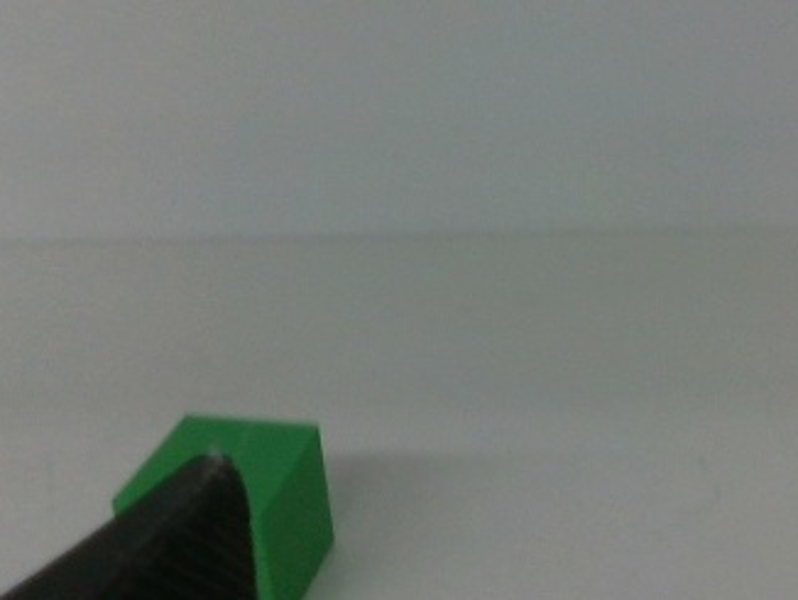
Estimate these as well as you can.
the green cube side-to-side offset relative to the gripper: left: 3.6 in
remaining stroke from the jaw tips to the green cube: 8.7 in
